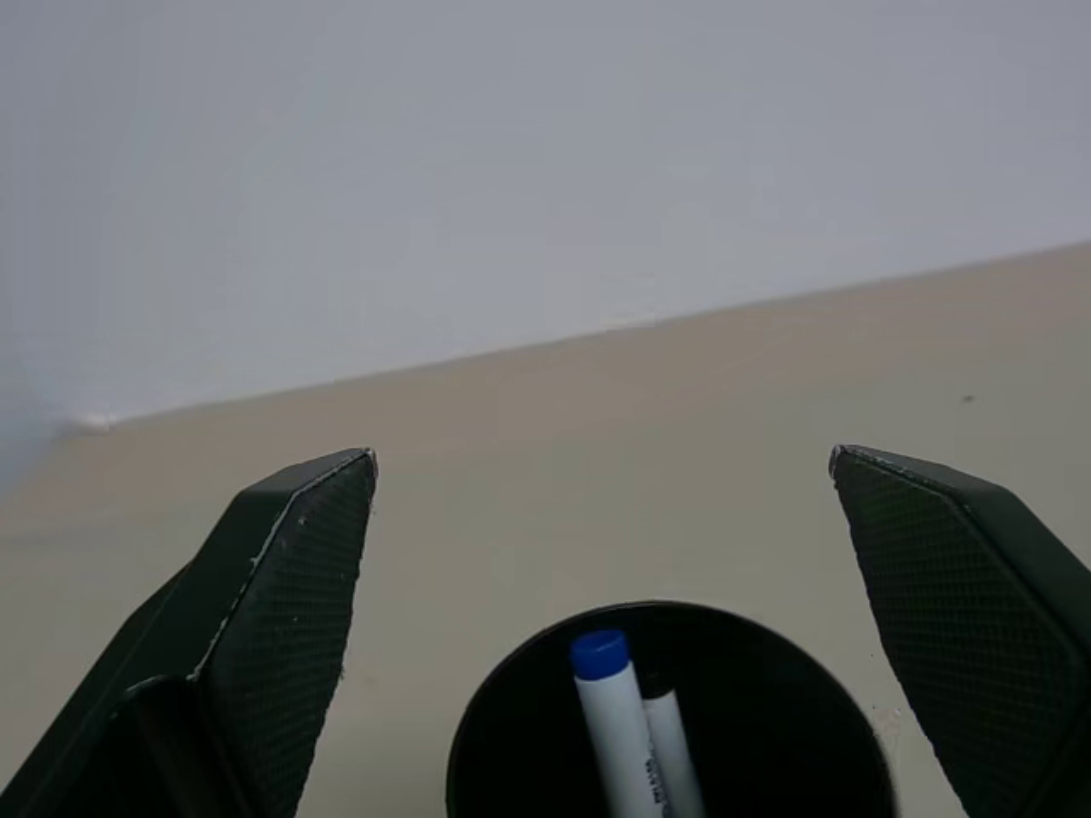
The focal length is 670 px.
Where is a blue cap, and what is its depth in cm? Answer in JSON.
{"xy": [600, 651], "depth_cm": 15.8}
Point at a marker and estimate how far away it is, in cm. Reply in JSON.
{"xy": [607, 689], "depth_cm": 15.4}
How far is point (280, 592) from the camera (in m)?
0.068
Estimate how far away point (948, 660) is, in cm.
7.5
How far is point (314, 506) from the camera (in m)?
0.078
